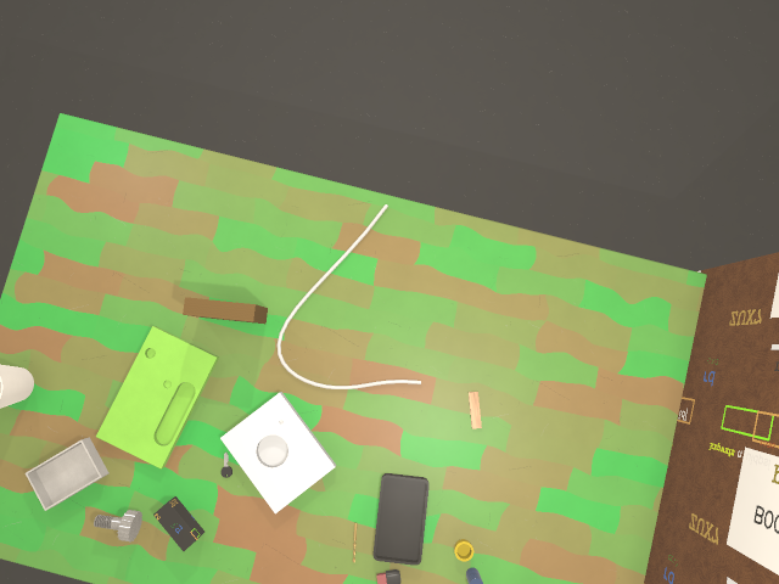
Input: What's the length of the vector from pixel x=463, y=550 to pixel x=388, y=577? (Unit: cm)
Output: 13.4
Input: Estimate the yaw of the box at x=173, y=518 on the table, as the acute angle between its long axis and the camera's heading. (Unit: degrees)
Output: 41
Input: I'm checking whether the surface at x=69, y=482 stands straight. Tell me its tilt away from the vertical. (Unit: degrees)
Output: 90
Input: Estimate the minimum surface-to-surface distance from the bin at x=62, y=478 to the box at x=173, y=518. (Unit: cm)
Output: 11.0
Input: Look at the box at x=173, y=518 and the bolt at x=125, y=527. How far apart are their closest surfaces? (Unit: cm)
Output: 2.9
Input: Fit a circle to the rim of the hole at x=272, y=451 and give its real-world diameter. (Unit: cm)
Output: 5.5
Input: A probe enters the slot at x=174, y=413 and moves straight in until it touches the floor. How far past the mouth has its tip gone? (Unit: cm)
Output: 1.1
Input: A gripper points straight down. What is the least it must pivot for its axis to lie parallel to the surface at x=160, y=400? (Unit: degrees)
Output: 90
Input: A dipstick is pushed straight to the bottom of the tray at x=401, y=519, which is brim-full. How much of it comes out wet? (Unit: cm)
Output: 1.2
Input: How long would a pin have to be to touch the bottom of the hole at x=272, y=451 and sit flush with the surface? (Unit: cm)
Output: 1.4
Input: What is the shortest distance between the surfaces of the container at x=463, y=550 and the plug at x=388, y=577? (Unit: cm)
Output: 9.8
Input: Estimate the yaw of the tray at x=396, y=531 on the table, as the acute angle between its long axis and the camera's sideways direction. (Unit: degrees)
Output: 84
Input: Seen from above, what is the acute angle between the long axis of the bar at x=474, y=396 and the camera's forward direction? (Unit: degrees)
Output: 5
